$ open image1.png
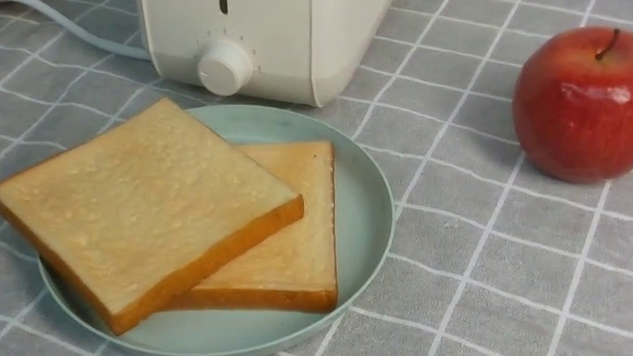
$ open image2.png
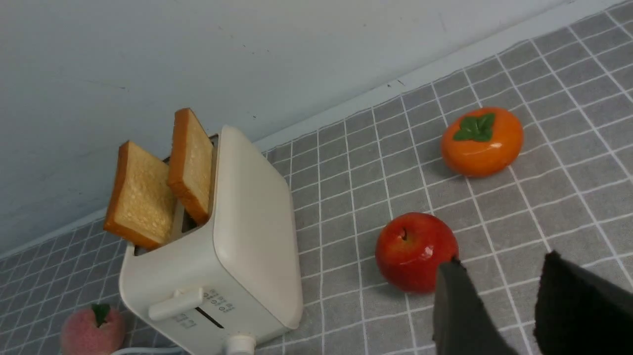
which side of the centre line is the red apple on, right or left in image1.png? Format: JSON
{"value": "right"}
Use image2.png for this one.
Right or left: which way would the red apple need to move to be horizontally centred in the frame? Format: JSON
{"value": "left"}
